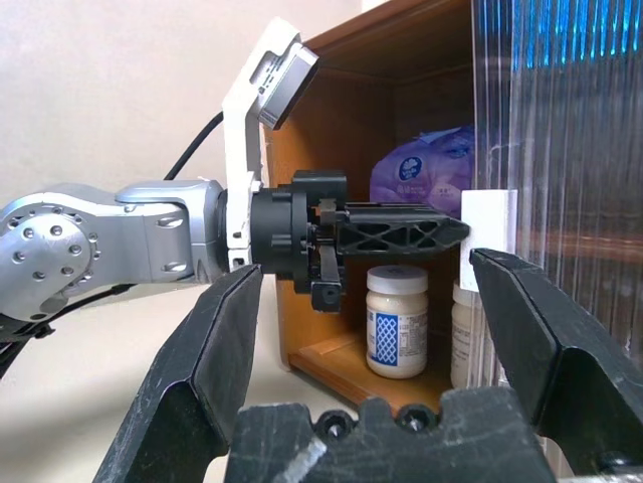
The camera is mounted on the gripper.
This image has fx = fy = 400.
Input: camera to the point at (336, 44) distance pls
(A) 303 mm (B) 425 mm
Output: (A) 303 mm
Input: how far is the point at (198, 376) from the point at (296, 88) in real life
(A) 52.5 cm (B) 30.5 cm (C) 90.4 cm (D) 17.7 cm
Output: (D) 17.7 cm
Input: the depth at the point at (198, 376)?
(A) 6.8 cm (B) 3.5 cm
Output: (A) 6.8 cm
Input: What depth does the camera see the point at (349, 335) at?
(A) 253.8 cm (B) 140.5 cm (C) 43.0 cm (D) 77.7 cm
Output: (C) 43.0 cm
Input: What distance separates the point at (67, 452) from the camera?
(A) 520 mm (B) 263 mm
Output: (B) 263 mm
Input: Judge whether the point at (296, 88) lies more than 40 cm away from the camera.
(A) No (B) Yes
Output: (A) No
